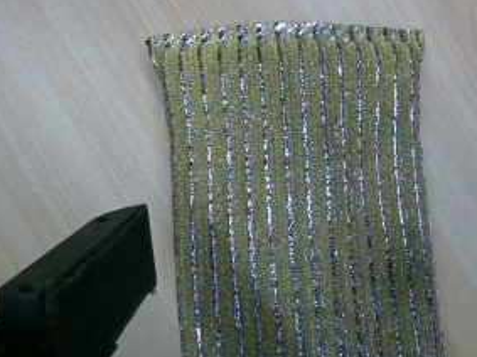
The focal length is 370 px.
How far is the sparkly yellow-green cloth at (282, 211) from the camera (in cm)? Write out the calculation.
True size ≈ 9.1 cm
Opposite edges: (175, 220), (423, 200)
Size in pixels = √((423 − 175)² + (220 − 200)²) = 249 px
Depth = focal length × true size / size in pixels = 370 × 9.1 / 249 = 13.5 cm
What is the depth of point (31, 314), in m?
0.06
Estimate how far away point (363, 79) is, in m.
0.14
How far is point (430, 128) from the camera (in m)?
0.14
